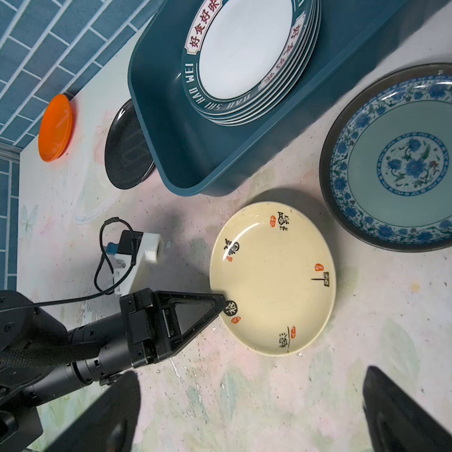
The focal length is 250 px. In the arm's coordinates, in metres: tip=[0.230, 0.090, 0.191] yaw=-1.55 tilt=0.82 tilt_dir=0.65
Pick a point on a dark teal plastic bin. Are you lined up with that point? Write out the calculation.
Dark teal plastic bin: pixel (207, 156)
Spot straight below the gripper: (345, 319)
Gap right in the picture ≈ -0.167 m
Gap up in the picture ≈ 0.196 m
Picture right, in the arm's axes = (cos(yaw), sin(yaw)) = (cos(-1.55), sin(-1.55)) = (0.021, -1.000)
Picture up, in the arm's axes = (-sin(yaw), cos(yaw)) = (1.000, 0.021)
Move = gap right × picture right + gap up × picture up = -0.167 × (0.021, -1.000) + 0.196 × (1.000, 0.021) = (0.192, 0.171) m
New position = tip + move = (0.230, 0.090) + (0.192, 0.171) = (0.422, 0.261) m
Distance to move = √(0.192² + 0.171²) = 0.257 m
Lined up (within 0.02 m)? 0.257 ≥ 0.02, so no
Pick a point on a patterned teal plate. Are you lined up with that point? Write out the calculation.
Patterned teal plate: pixel (425, 165)
Spot straight below the gripper: (345, 319)
Gap right in the picture ≈ 0.077 m
Gap up in the picture ≈ 0.127 m
Picture right, in the arm's axes = (cos(yaw), sin(yaw)) = (cos(-1.55), sin(-1.55)) = (0.021, -1.000)
Picture up, in the arm's axes = (-sin(yaw), cos(yaw)) = (1.000, 0.021)
Move = gap right × picture right + gap up × picture up = 0.077 × (0.021, -1.000) + 0.127 × (1.000, 0.021) = (0.129, -0.074) m
New position = tip + move = (0.230, 0.090) + (0.129, -0.074) = (0.359, 0.016) m
Distance to move = √(0.129² + (-0.074)²) = 0.149 m
Lined up (within 0.02 m)? 0.149 ≥ 0.02, so no
